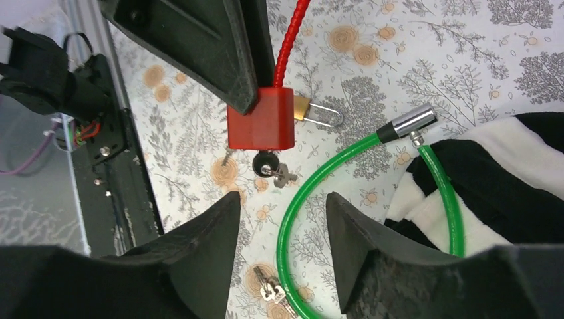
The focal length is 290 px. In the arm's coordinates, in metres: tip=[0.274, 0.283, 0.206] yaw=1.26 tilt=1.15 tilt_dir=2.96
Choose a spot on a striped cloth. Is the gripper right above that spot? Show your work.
Striped cloth: at (502, 162)
Where the gripper would land: (333, 219)
Gap right in the image ≈ 0.162 m
Gap up in the image ≈ 0.046 m
Image right, in the arm's axes = (cos(yaw), sin(yaw)) = (cos(1.26), sin(1.26)) = (0.306, 0.952)
Image up, in the arm's axes = (-sin(yaw), cos(yaw)) = (-0.952, 0.306)
Move = gap right * image right + gap up * image up = 0.162 * (0.306, 0.952) + 0.046 * (-0.952, 0.306) = (0.006, 0.168) m
Goal = tip + move = (0.274, 0.283) + (0.006, 0.168) = (0.280, 0.451) m
Length of the move = sqrt(0.006^2 + 0.168^2) = 0.168 m
Lined up (within 0.02 m)? 0.168 >= 0.02, so no
